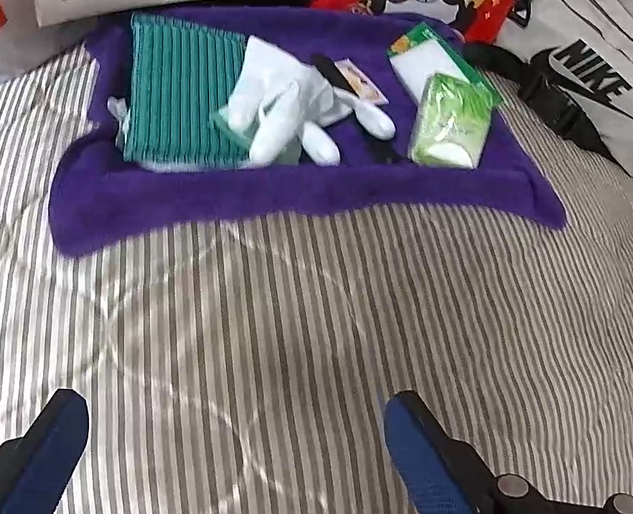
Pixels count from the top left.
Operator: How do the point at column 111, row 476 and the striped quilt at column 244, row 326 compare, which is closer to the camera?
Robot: point at column 111, row 476
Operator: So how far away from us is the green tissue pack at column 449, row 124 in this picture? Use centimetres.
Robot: 31.7
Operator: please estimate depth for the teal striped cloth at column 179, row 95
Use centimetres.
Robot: 28.0
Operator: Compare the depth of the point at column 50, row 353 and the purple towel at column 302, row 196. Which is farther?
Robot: purple towel at column 302, row 196
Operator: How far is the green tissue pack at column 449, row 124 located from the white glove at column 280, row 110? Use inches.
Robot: 5.2
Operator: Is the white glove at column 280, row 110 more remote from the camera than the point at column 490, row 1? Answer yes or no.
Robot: no
